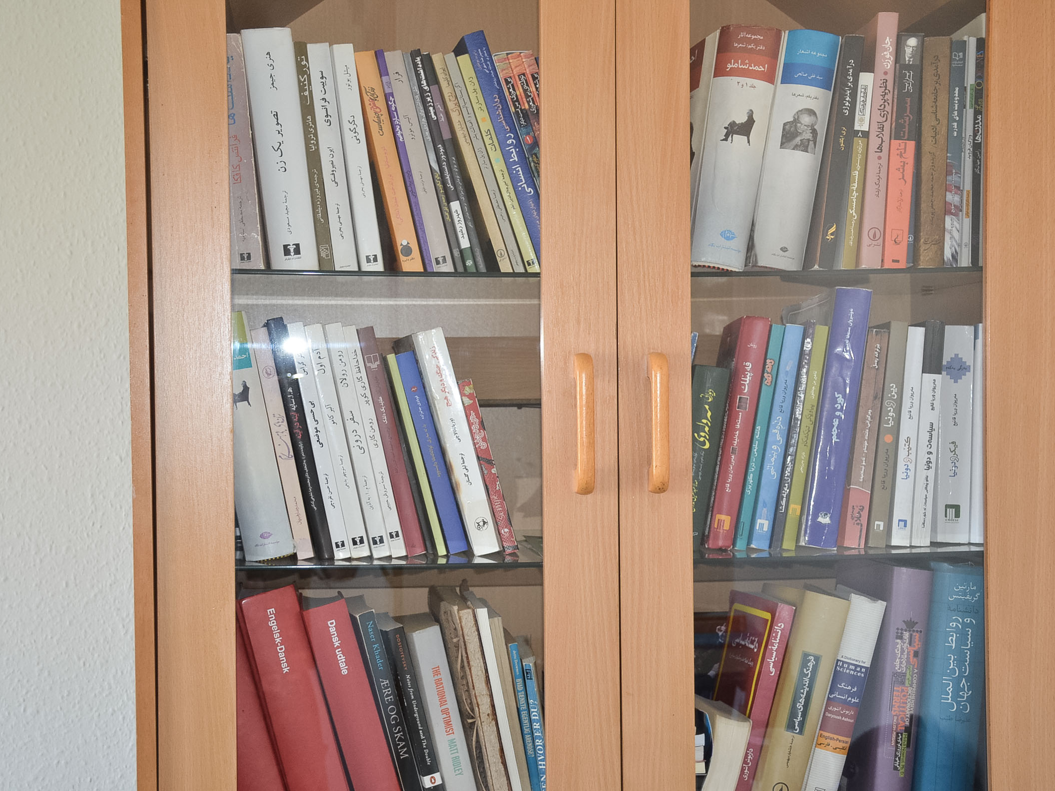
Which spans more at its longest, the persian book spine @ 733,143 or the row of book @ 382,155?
The row of book
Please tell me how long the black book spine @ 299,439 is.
Approximately 220mm
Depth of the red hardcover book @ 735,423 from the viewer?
Approximately 868mm
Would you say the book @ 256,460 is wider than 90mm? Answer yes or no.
No
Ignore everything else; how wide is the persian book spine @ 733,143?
Approximately 55mm
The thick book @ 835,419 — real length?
Approximately 243mm
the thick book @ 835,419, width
Approximately 32mm
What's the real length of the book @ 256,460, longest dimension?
Approximately 221mm
